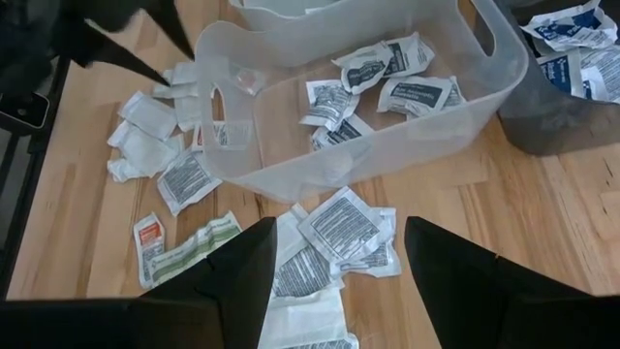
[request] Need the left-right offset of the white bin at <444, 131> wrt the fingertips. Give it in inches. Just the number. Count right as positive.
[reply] +2.7
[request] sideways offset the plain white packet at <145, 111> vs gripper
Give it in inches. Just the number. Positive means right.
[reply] -7.5
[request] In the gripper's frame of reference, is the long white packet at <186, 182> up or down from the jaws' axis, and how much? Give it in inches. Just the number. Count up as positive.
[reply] -2.0
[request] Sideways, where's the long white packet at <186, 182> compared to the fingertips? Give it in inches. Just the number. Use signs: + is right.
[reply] -5.1
